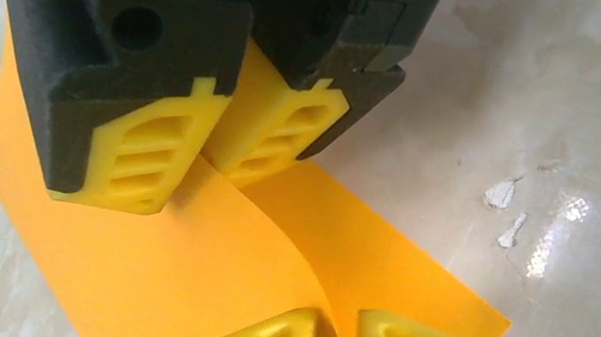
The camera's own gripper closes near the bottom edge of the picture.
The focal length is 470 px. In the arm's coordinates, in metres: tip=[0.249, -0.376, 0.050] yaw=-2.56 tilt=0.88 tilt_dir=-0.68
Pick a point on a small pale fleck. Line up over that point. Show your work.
Small pale fleck: pixel (506, 240)
Spot straight below the gripper: (387, 335)
Error right in the picture ≈ 0.033 m
Error up in the picture ≈ 0.023 m
Picture right, in the arm's axes = (cos(yaw), sin(yaw)) = (cos(-2.56), sin(-2.56)) = (-0.836, -0.549)
Picture up, in the arm's axes = (-sin(yaw), cos(yaw)) = (0.549, -0.836)
Move = error right * picture right + error up * picture up = 0.033 * (-0.836, -0.549) + 0.023 * (0.549, -0.836) = (-0.015, -0.037) m
Target = tip + move = (0.249, -0.376) + (-0.015, -0.037) = (0.234, -0.413) m
Distance to move = sqrt((-0.015)^2 + (-0.037)^2) = 0.040 m
Lined up to begin with (within 0.02 m)? 0.040 >= 0.02, so no
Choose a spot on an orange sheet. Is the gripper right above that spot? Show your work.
Orange sheet: pixel (149, 287)
Spot straight below the gripper: (387, 335)
Error right in the picture ≈ -0.062 m
Error up in the picture ≈ 0.012 m
Picture right, in the arm's axes = (cos(yaw), sin(yaw)) = (cos(-2.56), sin(-2.56)) = (-0.836, -0.549)
Picture up, in the arm's axes = (-sin(yaw), cos(yaw)) = (0.549, -0.836)
Move = error right * picture right + error up * picture up = -0.062 * (-0.836, -0.549) + 0.012 * (0.549, -0.836) = (0.058, 0.024) m
Target = tip + move = (0.249, -0.376) + (0.058, 0.024) = (0.307, -0.352) m
Distance to move = sqrt(0.058^2 + 0.024^2) = 0.063 m
Lined up (within 0.02 m)? 0.063 >= 0.02, so no
